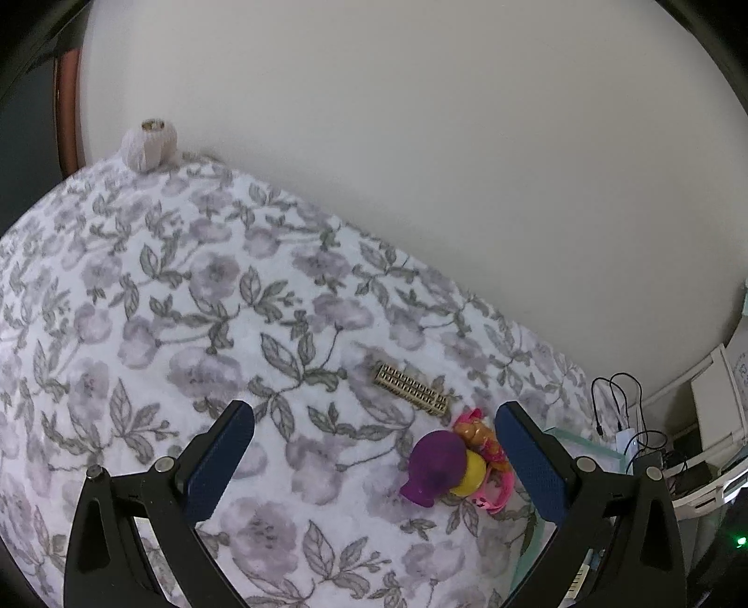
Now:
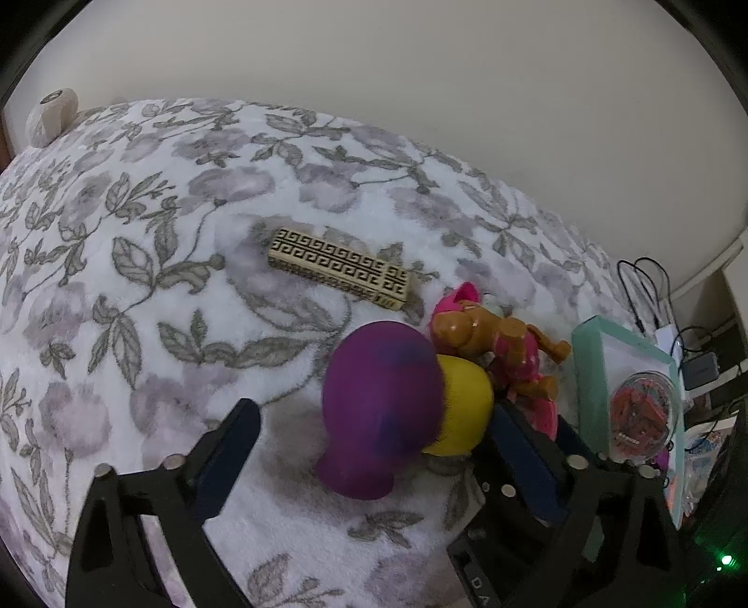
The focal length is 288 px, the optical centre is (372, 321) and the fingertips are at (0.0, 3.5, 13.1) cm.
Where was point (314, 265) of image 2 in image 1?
[401, 389]
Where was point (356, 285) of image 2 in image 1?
[420, 403]
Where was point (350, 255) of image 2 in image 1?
[420, 386]
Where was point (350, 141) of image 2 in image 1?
[419, 285]
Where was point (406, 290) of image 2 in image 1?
[445, 408]
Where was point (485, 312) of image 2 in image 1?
[483, 425]
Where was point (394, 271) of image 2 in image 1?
[441, 398]
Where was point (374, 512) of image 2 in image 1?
[413, 518]
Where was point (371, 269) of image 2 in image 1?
[430, 395]
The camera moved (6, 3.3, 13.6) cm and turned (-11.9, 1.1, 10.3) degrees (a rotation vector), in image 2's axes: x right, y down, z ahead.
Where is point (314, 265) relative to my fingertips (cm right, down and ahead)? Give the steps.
Match in image 1: (401, 389)
Lens distortion: small
With the camera's turn undone = (401, 389) rotated by (11.9, -1.1, -10.3) degrees = (401, 323)
Shift in x = 401 − 314 = 87 px
Pixels from centre = 401 − 372 = 29 px
Depth = (focal length × move right − pixels from centre × move ahead) / shift = (288 × 6 − 29 × 13.6) / 87 = (1728 − 394.4) / 87 = 1333.6 / 87 = 15.3 cm
Right of the camera = (x − centre x) × depth / focal length = (314 − 372) × 15.3 / 288 = -3.1 cm
Down from the camera = (y − centre y) × depth / focal length = (265 − 321) × 15.3 / 288 = -3.0 cm
Offset = (right, down, depth) − fingertips = (-3.1, -3.0, 15.3) − (0.0, 3.5, 13.1) = (-3.1, -6.5, 2.2) cm
Between the fingers? no
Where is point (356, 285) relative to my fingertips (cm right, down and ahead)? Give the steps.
Match in image 1: (420, 403)
Lens distortion: small
With the camera's turn undone = (420, 403) rotated by (11.9, -1.1, -10.3) degrees = (421, 332)
Shift in x = 421 − 356 = 65 px
Pixels from centre = 421 − 372 = 49 px
Depth = (focal length × move right − pixels from centre × move ahead) / shift = (288 × 6 − 49 × 13.6) / 65 = (1728 − 666.4) / 65 = 1061.6 / 65 = 16.3 cm
Right of the camera = (x − centre x) × depth / focal length = (356 − 372) × 16.3 / 288 = -0.9 cm
Down from the camera = (y − centre y) × depth / focal length = (285 − 321) × 16.3 / 288 = -2.0 cm
Offset = (right, down, depth) − fingertips = (-0.9, -2.0, 16.3) − (0.0, 3.5, 13.1) = (-0.9, -5.5, 3.2) cm
Between the fingers? no
